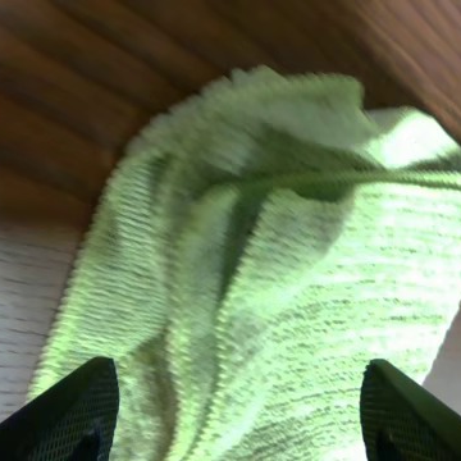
the green cloth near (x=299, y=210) from fingertips, gripper axes: right by 1.9 cm, up by 2.4 cm, forward by 4.0 cm
